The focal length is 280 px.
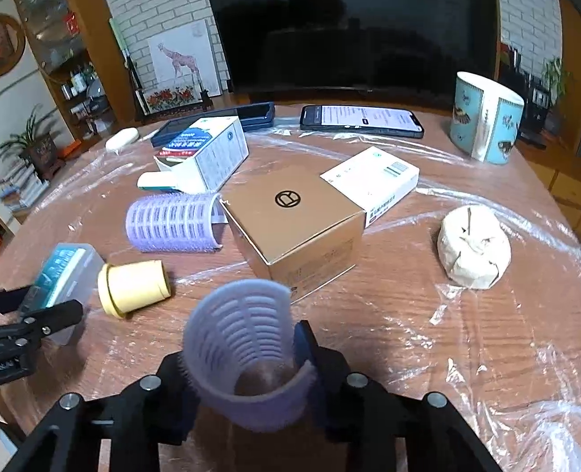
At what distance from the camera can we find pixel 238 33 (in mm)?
932

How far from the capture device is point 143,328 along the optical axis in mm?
148

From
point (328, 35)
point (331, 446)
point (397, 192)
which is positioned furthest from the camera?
point (328, 35)

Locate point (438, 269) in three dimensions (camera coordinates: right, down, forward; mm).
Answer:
(97, 19, 160)

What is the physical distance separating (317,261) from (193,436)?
110 mm

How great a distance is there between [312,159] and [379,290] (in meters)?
0.15

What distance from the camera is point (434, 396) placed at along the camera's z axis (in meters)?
0.07

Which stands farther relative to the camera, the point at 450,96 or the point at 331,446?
the point at 450,96

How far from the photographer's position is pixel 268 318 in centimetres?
10.3

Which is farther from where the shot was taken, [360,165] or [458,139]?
[458,139]

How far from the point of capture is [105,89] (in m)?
1.22

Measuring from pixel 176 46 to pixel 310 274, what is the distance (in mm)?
1745

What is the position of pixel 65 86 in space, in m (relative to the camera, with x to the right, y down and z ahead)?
(-1.495, -1.128, 1.217)

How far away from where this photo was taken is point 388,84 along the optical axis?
1041mm

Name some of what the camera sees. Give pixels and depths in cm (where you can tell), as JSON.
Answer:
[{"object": "large dark television screen", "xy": [355, 32]}, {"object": "purple hair roller", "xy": [244, 343], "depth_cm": 11.2}, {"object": "round wooden desk", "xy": [422, 321], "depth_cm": 13.7}]

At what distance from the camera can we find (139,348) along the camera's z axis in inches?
5.45

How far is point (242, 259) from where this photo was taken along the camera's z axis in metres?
0.18

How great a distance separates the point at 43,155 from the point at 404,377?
1.86 m
